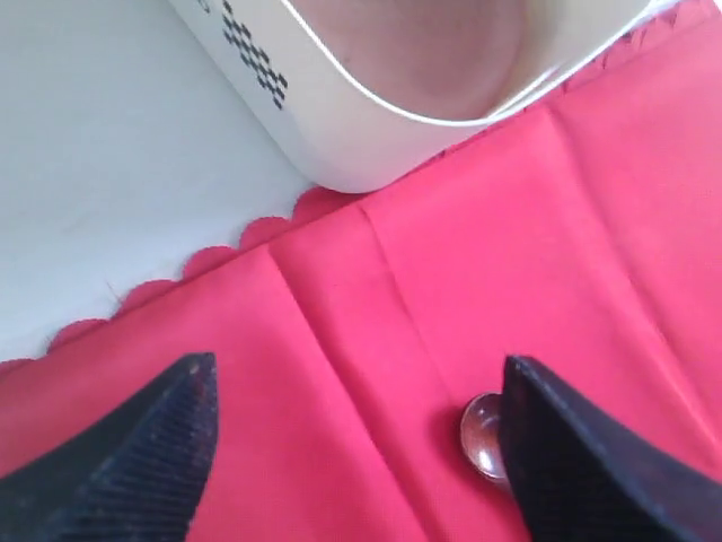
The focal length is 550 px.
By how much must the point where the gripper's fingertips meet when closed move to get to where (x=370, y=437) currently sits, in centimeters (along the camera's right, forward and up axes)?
(0.5, 19.9, -7.8)

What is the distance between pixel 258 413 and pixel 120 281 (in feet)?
0.337

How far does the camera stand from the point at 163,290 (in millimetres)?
298

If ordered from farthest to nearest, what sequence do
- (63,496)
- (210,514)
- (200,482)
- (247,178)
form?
(247,178) > (210,514) > (200,482) > (63,496)

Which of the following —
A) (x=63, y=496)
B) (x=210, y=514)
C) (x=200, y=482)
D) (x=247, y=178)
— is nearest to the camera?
(x=63, y=496)

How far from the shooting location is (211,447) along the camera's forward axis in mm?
114

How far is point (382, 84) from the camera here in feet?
1.150

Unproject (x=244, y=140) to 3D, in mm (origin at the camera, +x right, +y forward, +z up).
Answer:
(-67, 326, 61)

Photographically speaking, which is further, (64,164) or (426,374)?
(426,374)

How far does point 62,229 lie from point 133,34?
0.117 meters

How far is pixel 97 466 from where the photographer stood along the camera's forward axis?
73 mm

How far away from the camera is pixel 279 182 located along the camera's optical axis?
328 millimetres

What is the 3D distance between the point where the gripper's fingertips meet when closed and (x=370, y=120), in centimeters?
11.7

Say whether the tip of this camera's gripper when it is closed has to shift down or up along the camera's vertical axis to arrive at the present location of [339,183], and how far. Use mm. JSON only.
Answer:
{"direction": "up", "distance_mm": 66}

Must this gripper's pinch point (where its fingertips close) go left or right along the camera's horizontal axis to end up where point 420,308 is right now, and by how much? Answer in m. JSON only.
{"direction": "right", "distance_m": 0.036}

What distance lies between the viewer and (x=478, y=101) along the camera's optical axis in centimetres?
35.4

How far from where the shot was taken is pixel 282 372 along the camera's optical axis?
1.018ft

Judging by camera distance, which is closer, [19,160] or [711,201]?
[19,160]

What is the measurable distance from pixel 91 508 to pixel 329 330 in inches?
10.08

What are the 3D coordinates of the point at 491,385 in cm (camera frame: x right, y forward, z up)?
(8.2, 34.4, -8.7)

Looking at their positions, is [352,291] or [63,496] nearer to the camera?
[63,496]

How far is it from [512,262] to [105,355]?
246 millimetres

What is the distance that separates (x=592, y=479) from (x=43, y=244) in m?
0.290

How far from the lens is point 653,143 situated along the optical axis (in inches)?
16.12

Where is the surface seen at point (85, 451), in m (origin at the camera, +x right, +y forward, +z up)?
(-0.038, 0.078, -0.028)

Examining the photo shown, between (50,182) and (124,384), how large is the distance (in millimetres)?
113

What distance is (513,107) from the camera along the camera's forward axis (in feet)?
0.717
